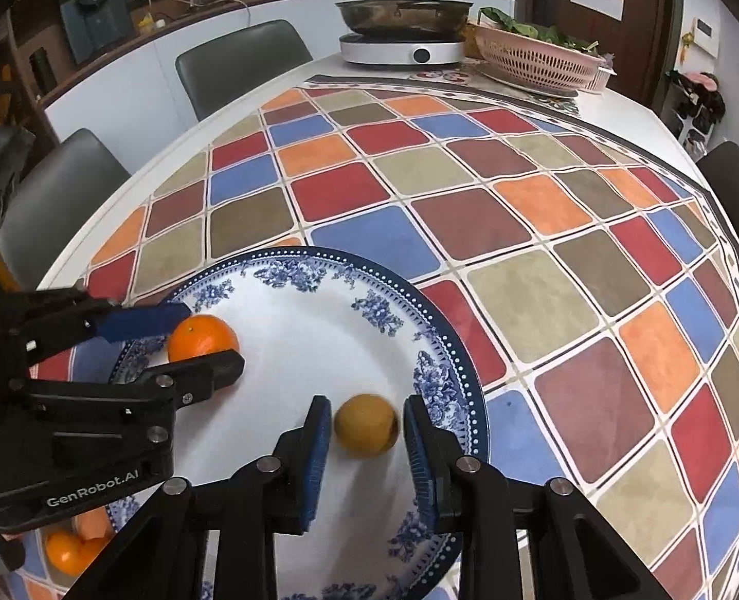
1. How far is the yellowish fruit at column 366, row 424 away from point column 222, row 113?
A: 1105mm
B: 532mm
B
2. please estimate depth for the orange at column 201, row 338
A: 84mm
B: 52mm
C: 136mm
C
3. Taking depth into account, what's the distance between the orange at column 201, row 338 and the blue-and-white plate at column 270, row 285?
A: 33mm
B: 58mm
B
